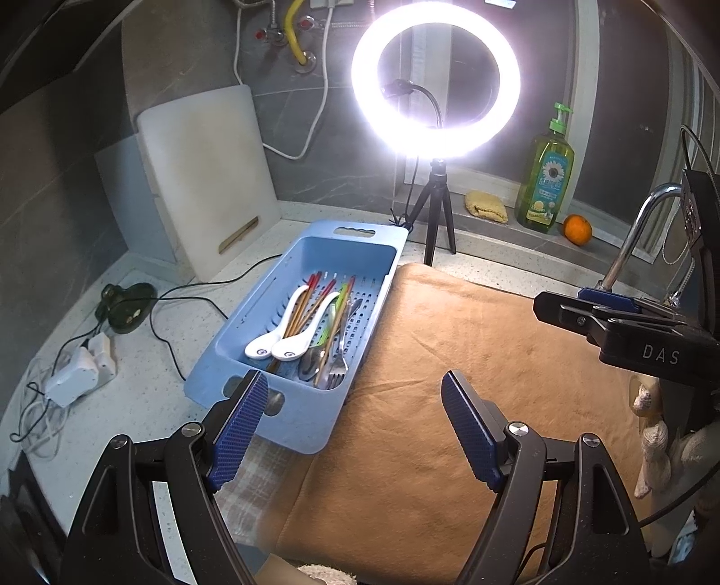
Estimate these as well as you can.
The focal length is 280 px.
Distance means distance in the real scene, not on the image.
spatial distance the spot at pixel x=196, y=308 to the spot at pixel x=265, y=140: 400 millimetres.
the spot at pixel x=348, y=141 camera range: 497 millimetres.
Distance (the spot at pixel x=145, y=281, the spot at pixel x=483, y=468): 683 millimetres.
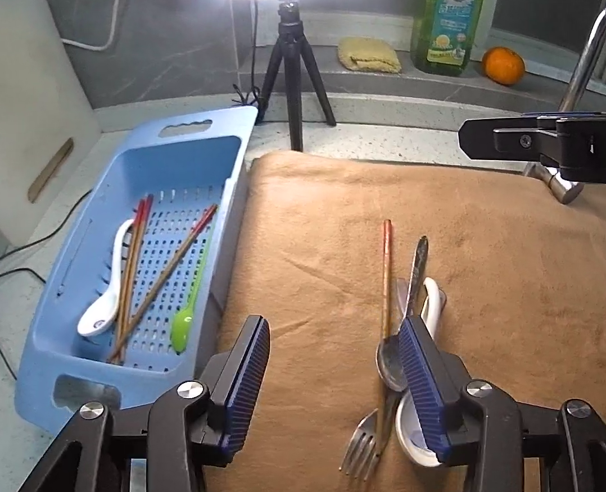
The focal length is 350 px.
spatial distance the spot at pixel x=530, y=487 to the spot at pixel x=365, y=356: 180 millimetres.
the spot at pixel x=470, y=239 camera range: 325 millimetres.
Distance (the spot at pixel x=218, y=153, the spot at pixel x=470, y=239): 292 millimetres.
